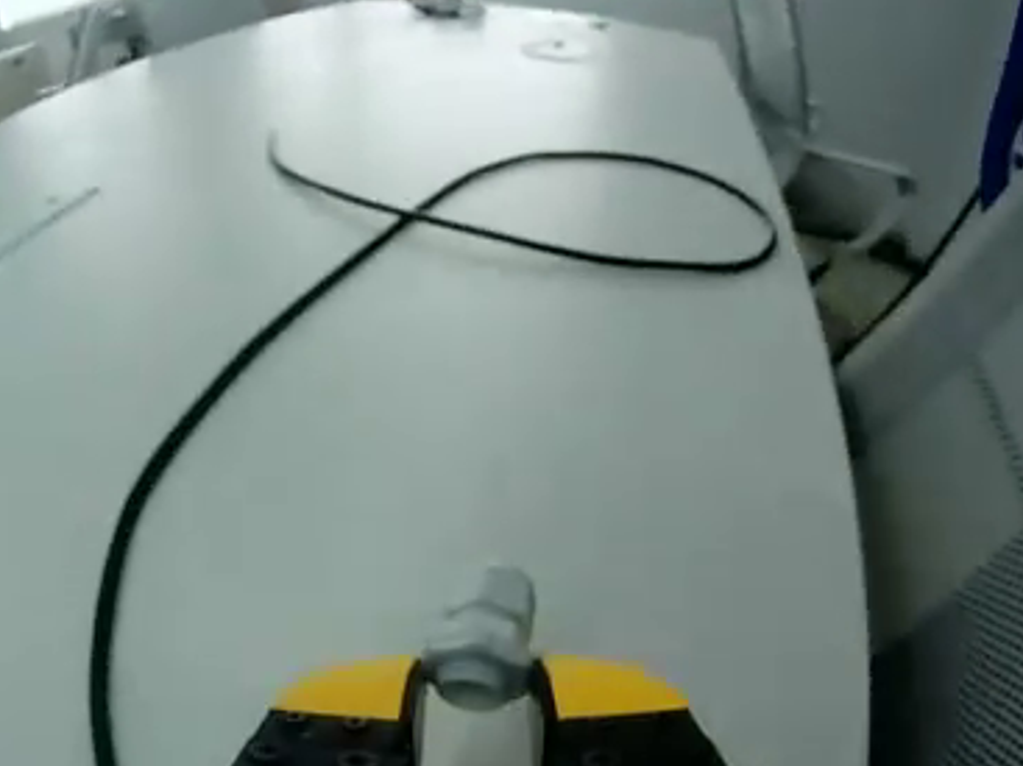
- gripper opening for the gland: 2.1cm.
